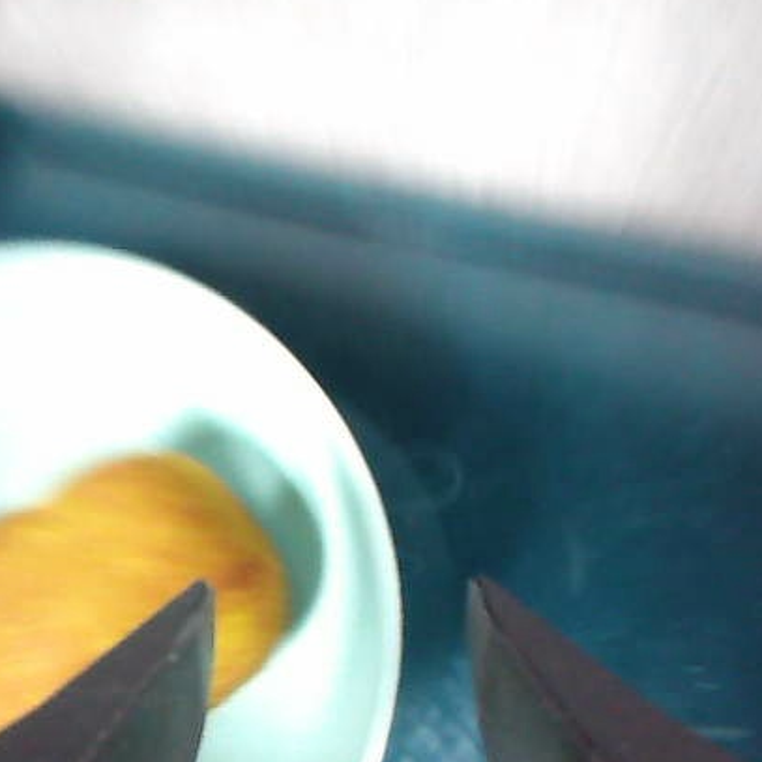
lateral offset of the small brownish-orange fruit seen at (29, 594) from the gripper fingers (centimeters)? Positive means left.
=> 5.6
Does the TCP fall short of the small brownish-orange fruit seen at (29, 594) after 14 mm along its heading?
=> yes
